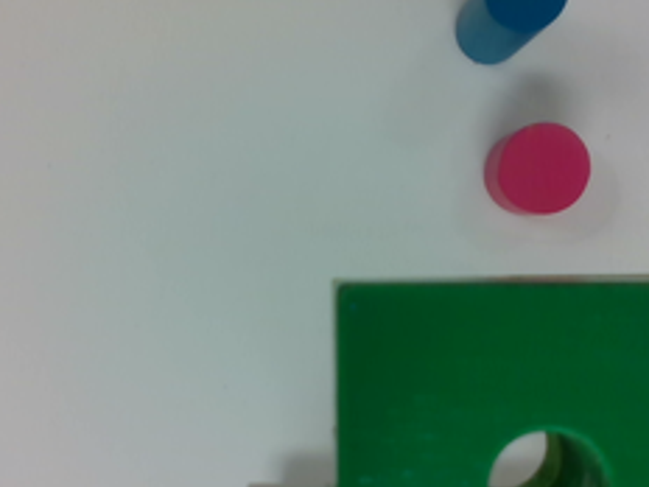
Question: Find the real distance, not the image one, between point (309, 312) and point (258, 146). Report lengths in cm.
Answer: 7.2

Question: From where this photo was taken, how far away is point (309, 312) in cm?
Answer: 35.8

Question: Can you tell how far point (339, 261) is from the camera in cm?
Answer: 35.7

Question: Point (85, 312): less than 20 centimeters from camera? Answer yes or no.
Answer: no

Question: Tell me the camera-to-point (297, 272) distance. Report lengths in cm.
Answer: 35.7

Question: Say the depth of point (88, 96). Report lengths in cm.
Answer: 35.1

